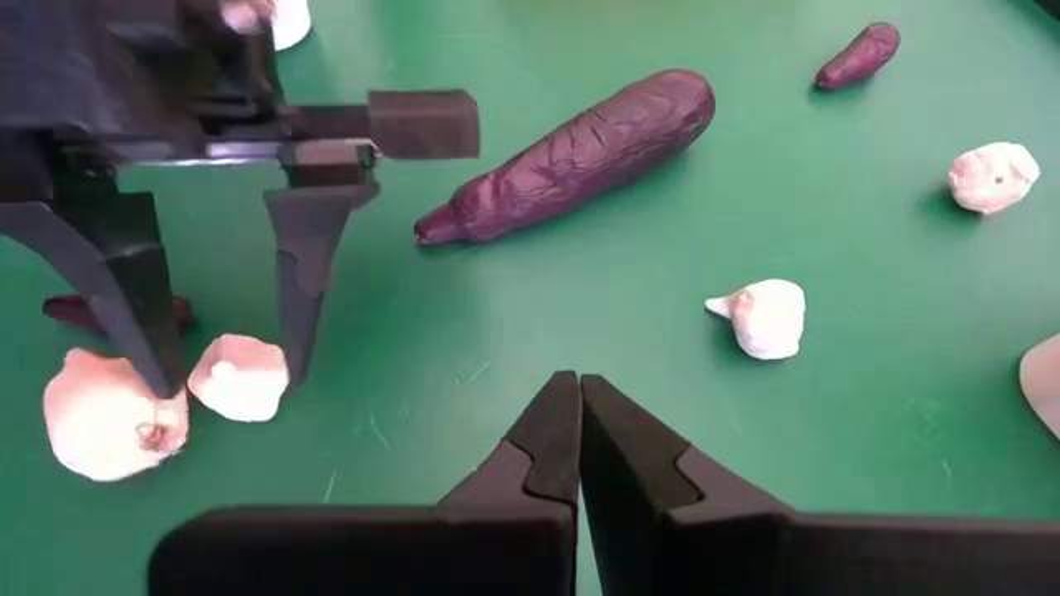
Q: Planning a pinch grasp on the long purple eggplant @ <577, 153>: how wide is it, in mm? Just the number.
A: 36
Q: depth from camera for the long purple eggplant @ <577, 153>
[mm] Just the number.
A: 244
